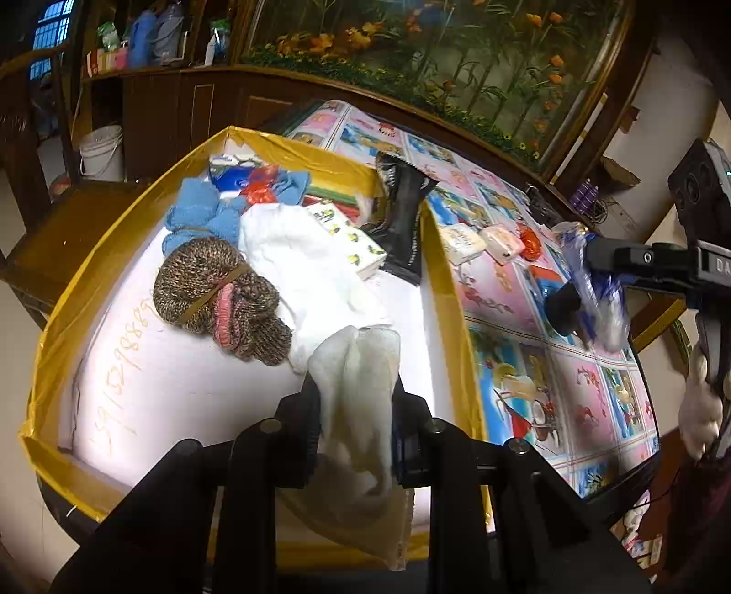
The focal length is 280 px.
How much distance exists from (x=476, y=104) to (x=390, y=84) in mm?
456

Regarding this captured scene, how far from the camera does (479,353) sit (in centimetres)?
22.4

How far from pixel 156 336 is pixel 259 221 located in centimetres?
9.4

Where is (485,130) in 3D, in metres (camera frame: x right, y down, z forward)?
(0.700, -0.891, 1.161)

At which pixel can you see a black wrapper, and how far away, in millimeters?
[402,219], 237 millimeters

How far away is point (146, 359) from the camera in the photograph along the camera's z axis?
12.2cm

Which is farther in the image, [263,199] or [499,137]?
[499,137]

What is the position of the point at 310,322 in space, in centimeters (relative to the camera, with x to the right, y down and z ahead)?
(-2.3, 1.3, 15.9)

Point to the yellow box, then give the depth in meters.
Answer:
(445, 255), 0.223 meters

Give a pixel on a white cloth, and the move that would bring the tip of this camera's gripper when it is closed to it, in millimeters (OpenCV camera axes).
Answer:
(301, 260), offset (-31, -59, 38)

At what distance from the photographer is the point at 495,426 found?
0.600ft

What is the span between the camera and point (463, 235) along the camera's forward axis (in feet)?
1.010

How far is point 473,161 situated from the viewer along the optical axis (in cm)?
66.9

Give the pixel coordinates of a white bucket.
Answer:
[103,152]

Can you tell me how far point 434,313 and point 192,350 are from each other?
0.569 ft

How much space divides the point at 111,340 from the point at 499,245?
40.2 cm

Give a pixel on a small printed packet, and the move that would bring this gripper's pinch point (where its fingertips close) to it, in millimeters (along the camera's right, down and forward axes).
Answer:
[352,241], offset (0, -78, 73)

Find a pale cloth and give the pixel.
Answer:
(360, 389)

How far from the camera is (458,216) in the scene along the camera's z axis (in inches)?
15.00

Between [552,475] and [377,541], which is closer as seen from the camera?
[552,475]

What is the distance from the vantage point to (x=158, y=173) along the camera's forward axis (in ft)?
3.841

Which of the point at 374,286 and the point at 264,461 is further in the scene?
the point at 374,286

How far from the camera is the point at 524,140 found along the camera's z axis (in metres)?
1.167
